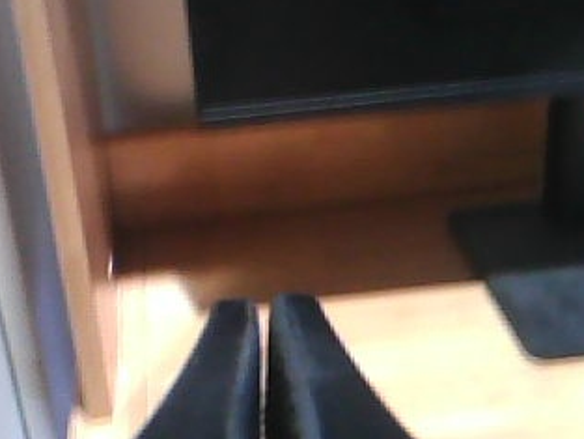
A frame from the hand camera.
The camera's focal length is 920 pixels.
Query: what is distance between pixel 275,148 and pixel 374,238
[centimetres] Tell me briefly.
Result: Close to 10.3 cm.
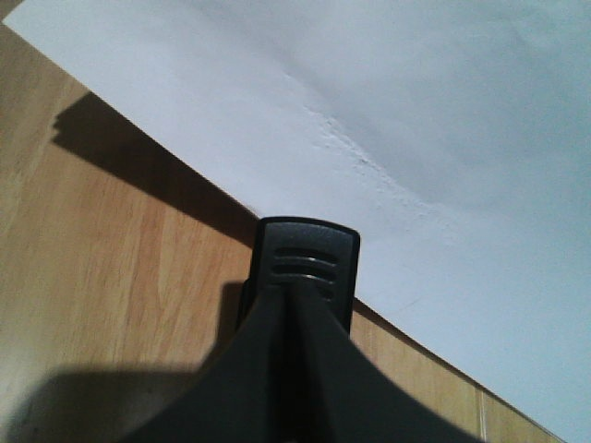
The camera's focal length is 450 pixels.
Query: what is distance between pixel 48,150 and pixel 259,110
[centimetres] Tell me briefly.
Result: Close to 11.9 cm.
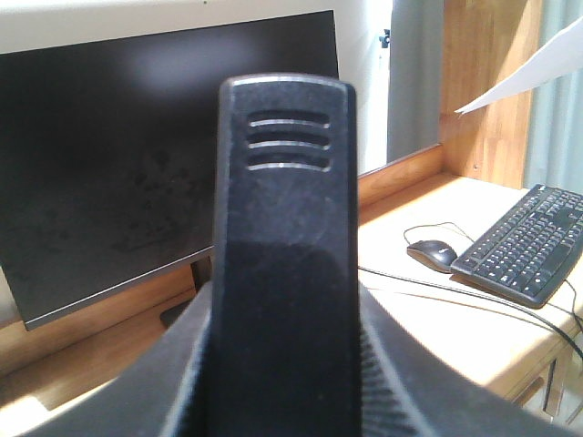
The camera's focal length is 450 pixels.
Query: what is distance between pixel 15,320 and pixel 167,344
[centimetres] Tell me briefly.
Result: Close to 76.1 cm.
